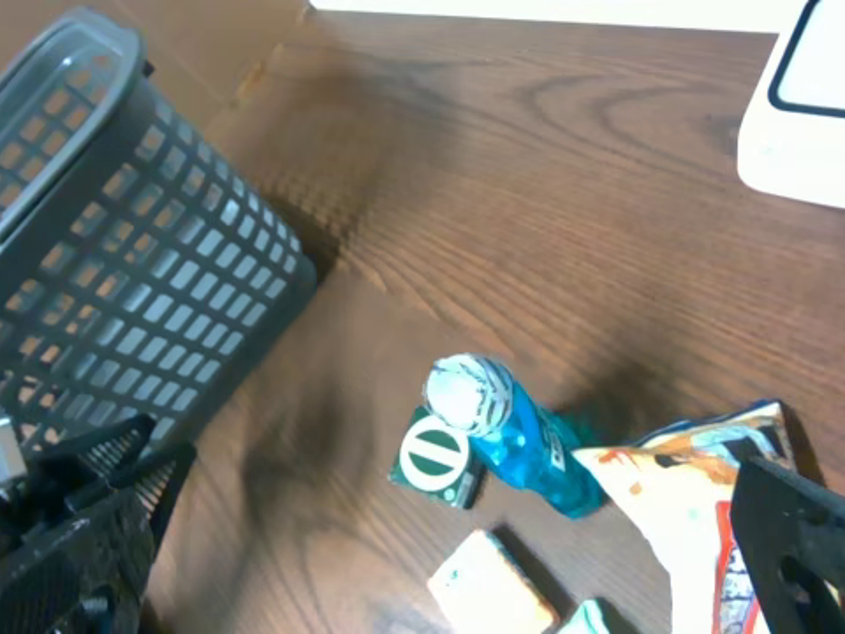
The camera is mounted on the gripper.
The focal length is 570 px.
What's the forward offset of the basket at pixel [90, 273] from the fingertips along the tool axis? Give it in m. Digits only.
0.344
Along the gripper's pointing direction, would the green box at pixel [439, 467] lie beyond a 0.5 m advance? Return a boolean.
false
State whether the basket appears left or right of the gripper.
left
